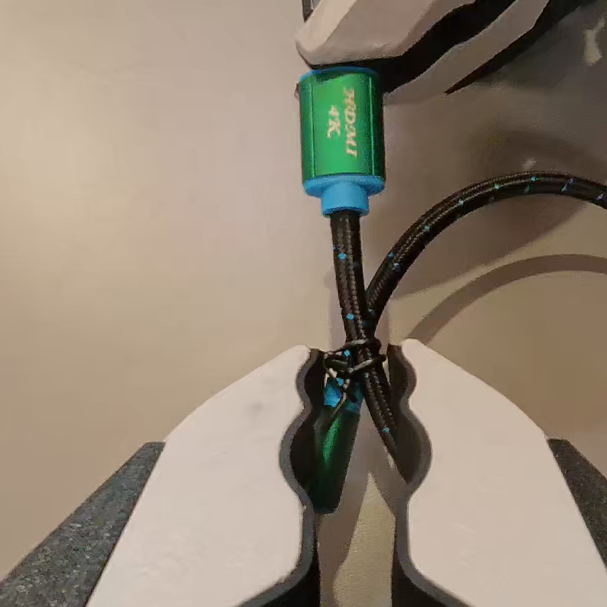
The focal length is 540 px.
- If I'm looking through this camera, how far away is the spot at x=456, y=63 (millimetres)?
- 162 mm.
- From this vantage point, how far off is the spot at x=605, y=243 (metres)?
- 0.194 m.
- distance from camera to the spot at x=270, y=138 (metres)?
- 0.228 m.
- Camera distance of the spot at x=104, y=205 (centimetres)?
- 21.7 cm.
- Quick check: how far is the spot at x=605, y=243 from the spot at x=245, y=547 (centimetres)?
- 17.9 cm.
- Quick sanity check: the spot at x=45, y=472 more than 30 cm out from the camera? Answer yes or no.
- No.
